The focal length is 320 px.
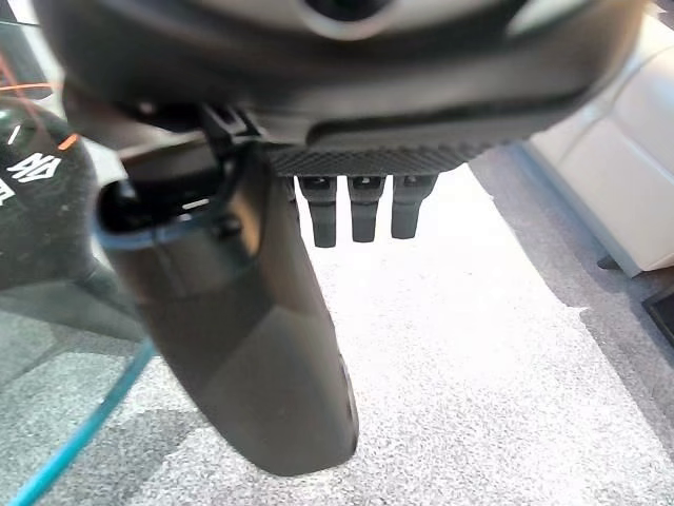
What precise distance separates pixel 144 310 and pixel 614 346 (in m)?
0.786

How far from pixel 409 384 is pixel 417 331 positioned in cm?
9.7

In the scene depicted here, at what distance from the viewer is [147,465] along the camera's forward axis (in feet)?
1.403

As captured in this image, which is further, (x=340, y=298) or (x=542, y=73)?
(x=340, y=298)

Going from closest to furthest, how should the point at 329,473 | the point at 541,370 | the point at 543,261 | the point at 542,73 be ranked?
the point at 542,73, the point at 329,473, the point at 541,370, the point at 543,261

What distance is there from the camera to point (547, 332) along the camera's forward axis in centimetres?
60.2

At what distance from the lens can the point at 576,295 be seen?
0.664m

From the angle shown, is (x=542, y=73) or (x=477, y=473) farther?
(x=477, y=473)

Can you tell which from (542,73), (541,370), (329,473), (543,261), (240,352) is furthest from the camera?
(543,261)

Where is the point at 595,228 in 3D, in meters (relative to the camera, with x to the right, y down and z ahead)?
(0.514, -0.071, 0.643)

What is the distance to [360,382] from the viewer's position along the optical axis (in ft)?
1.677

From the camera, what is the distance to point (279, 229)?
66 millimetres

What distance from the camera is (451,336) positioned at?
574 mm

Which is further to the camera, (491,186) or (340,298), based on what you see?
(491,186)

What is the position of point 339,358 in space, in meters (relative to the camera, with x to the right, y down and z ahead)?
(0.000, 0.027, 0.091)

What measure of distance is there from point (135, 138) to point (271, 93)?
0.025m

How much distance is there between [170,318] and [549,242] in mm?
870

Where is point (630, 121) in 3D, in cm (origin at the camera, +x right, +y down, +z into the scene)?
(52.2, -25.4, 57.1)

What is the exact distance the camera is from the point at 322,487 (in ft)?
1.398

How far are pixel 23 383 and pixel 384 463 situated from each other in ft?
1.758

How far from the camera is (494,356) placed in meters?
0.560

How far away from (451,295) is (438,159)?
596 mm

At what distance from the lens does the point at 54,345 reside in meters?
0.495
